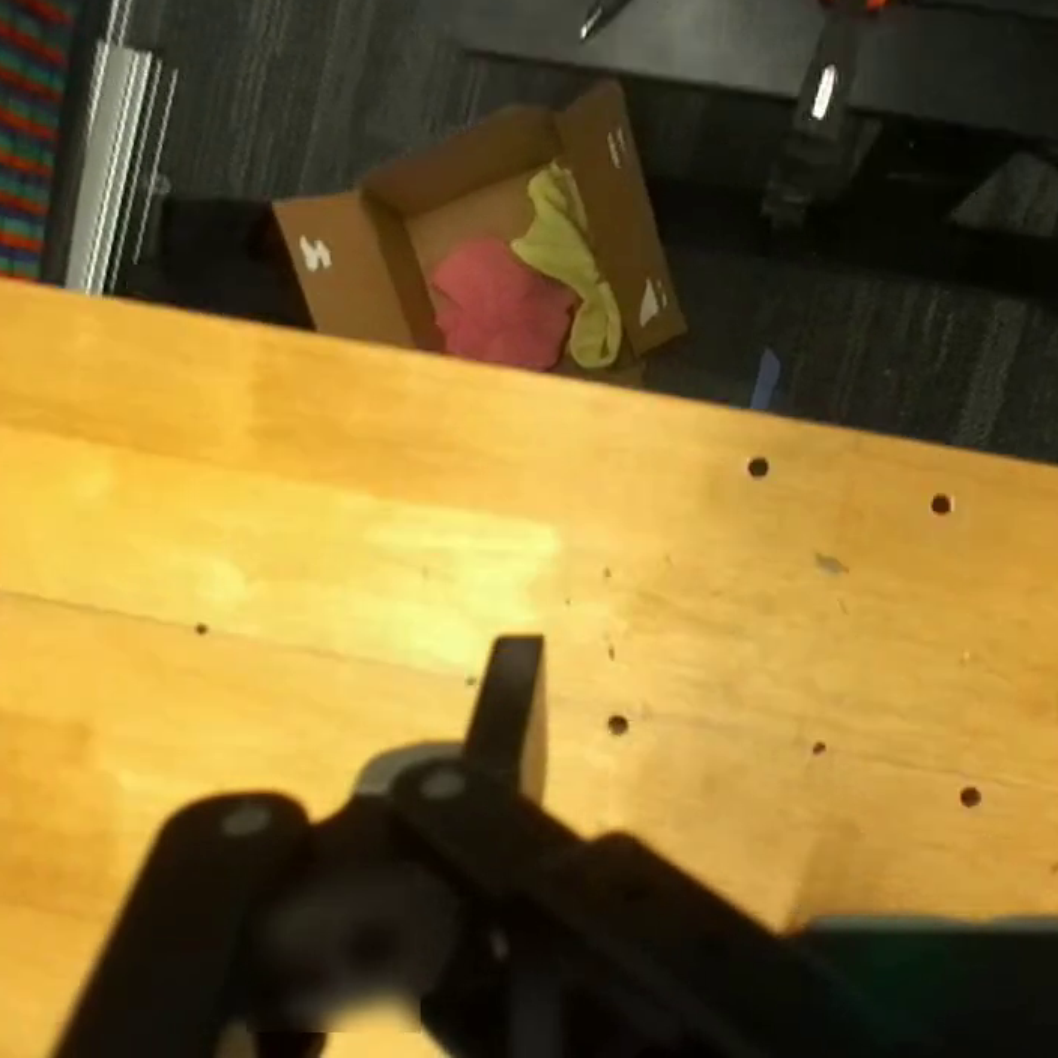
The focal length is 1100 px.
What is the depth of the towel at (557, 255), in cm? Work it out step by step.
Physical size ≈ 24.6 cm
Endpoints: (531, 181), (596, 367)
Size in pixels = √((596 − 531)² + (367 − 181)²) = 197 px
Depth = focal length × physical size / size in pixels = 1100 × 24.6 / 197 = 137.4 cm
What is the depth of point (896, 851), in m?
0.496
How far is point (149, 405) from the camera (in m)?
0.508
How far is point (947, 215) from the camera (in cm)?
134.9
